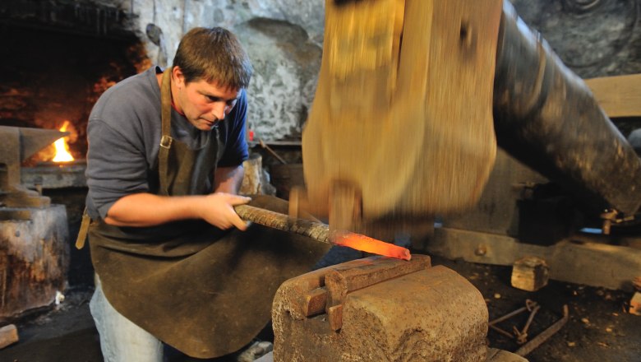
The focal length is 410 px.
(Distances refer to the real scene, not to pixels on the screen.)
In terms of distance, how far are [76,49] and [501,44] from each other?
7.24m

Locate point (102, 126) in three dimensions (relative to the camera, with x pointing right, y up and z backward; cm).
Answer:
(-92, 23, -174)

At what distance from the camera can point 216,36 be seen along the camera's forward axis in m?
1.78

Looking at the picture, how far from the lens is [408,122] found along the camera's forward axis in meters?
0.87

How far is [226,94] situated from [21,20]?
15.3ft

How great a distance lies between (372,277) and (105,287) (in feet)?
4.26

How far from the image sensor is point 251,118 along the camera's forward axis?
8375 mm

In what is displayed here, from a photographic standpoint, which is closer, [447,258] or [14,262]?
[14,262]

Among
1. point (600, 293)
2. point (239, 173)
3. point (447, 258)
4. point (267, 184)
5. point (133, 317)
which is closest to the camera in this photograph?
point (133, 317)

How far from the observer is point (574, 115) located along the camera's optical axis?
1.36 m

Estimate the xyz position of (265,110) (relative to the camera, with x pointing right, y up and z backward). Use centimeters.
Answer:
(-113, 145, -858)

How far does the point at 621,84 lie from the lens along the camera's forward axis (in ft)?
8.72

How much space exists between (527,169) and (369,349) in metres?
2.73

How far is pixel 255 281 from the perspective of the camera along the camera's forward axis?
206cm

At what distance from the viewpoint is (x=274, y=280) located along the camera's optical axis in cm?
208

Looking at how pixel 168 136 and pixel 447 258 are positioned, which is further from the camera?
pixel 447 258

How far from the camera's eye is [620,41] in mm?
6605

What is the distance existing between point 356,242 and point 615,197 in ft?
5.17

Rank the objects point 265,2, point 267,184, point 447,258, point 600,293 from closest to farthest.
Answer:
point 600,293
point 447,258
point 267,184
point 265,2

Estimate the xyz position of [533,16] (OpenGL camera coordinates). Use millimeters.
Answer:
(3852, 2976, -7492)

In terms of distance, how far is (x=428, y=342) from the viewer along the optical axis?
110 centimetres

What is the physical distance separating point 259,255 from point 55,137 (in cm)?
253
